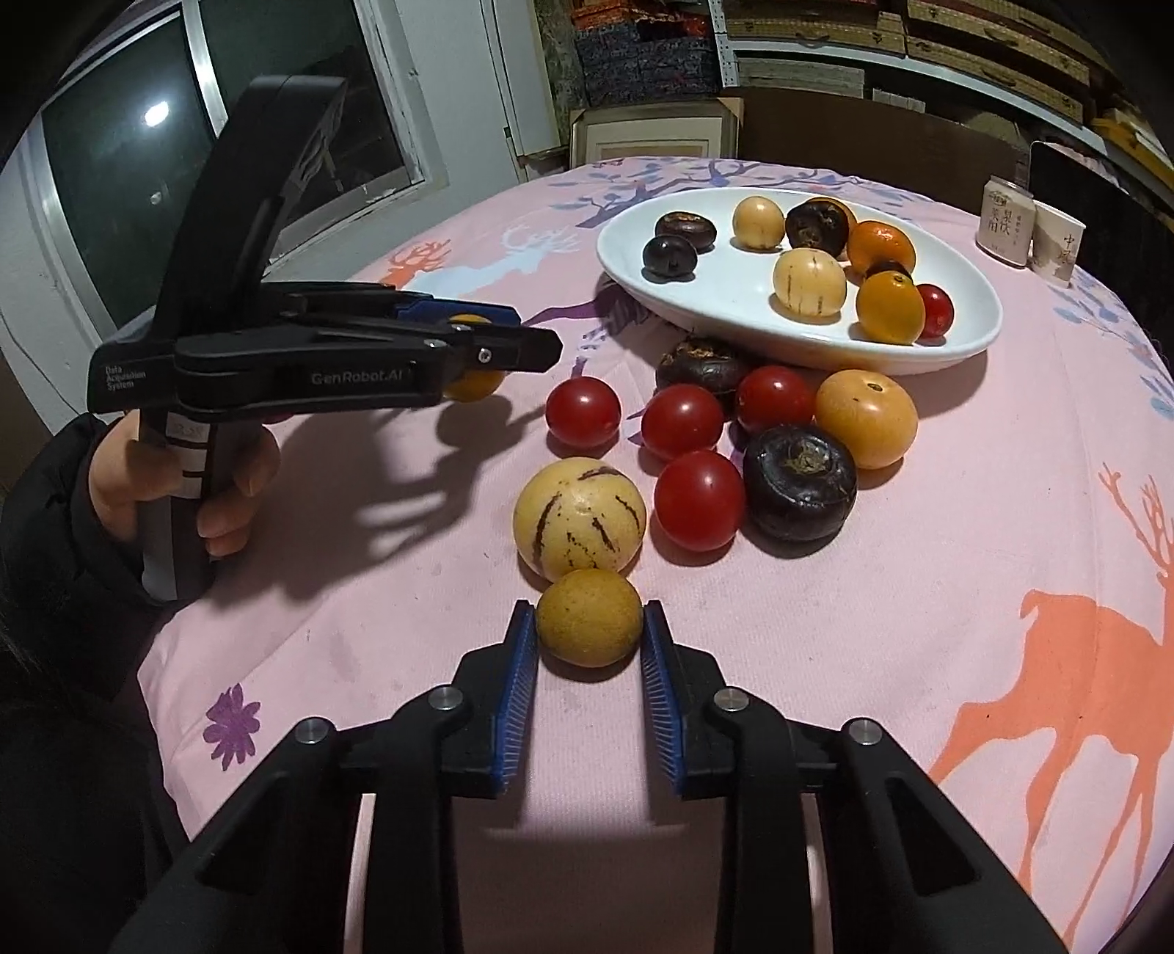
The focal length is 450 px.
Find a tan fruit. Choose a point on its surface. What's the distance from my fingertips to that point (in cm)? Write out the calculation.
Where the fingertips would meet: pixel (594, 625), depth ≈ 12.9 cm
Tan fruit: pixel (580, 514), depth ≈ 12.5 cm
Forward = object depth − fingertip depth = 12.5 − 12.9 = -0.4 cm
Right of the fingertips ≈ -0.4 cm
Down from the fingertips ≈ -3.3 cm
Distance = √(forward² + right² + down²) = √((-0.4)² + (-0.4)² + (-3.3)²) = 3.3 cm
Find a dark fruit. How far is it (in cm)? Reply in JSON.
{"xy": [797, 472], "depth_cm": 13.2}
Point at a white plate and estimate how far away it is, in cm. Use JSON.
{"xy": [723, 299], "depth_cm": 22.8}
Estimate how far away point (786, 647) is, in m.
0.117
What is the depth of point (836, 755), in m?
0.063
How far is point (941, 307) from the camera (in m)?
0.163
